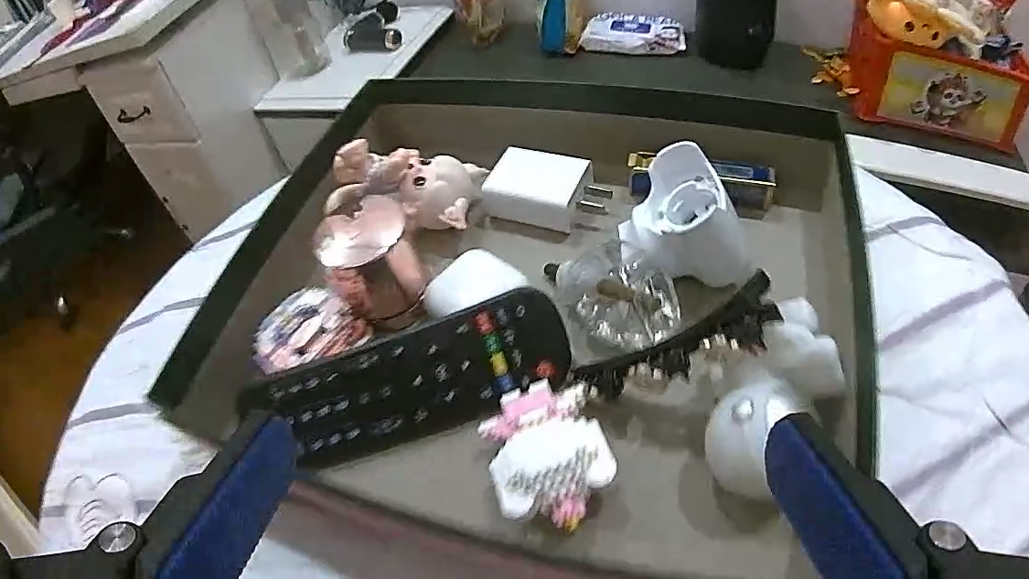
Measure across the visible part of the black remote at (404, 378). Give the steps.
True span ≈ 4.5 cm
Edges: (389, 334), (424, 435)
Span in pixels = √((424 - 389)² + (435 - 334)²) = 107 px
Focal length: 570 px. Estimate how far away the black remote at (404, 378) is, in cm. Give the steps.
Depth = focal length × true span / span in pixels = 570 × 4.5 / 107 = 24.0 cm
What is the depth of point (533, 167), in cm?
30.1
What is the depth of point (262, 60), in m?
1.021
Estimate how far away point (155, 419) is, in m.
0.253
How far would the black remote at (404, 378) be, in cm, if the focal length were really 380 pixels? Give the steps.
Depth = focal length × true span / span in pixels = 380 × 4.5 / 107 = 16.0 cm
